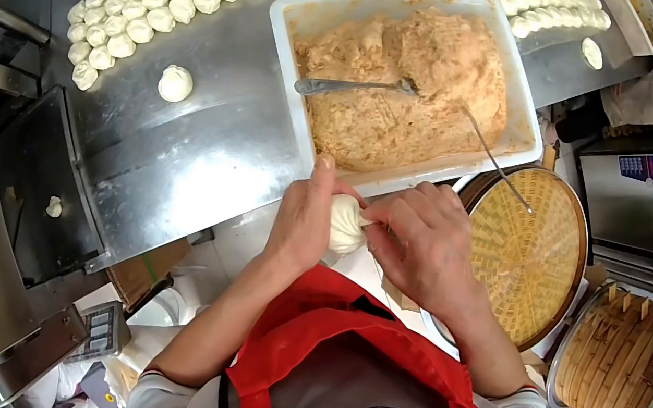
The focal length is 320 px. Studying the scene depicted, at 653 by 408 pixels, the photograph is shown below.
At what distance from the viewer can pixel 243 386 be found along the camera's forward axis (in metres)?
0.227

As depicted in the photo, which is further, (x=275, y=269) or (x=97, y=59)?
(x=97, y=59)

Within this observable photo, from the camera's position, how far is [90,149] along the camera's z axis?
17.45 inches

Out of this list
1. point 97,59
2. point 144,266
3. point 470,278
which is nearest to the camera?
point 470,278

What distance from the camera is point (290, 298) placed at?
0.599 m

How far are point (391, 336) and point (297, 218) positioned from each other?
132 millimetres

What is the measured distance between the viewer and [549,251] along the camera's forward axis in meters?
0.729

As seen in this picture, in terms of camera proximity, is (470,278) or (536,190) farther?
(536,190)

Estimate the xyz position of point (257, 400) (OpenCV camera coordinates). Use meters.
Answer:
(-0.053, 0.155, 0.212)

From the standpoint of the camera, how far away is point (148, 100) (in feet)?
1.472

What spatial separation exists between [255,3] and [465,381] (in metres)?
0.612

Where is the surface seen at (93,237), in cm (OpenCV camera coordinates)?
(-40.3, 5.9, 44.6)

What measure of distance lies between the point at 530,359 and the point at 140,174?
1581mm

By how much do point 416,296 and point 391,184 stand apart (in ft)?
0.534

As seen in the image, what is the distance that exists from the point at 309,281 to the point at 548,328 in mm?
732

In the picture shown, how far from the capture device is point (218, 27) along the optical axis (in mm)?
458

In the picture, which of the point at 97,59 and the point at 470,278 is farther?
the point at 97,59

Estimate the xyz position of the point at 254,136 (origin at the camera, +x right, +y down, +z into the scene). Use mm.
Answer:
(-109, -102, 469)

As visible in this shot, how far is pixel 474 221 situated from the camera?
681 millimetres

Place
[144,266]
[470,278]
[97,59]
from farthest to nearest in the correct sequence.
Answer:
1. [144,266]
2. [97,59]
3. [470,278]

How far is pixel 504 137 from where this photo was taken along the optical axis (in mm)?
465

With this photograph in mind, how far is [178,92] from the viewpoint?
427 mm

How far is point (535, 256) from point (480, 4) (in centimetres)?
63.5
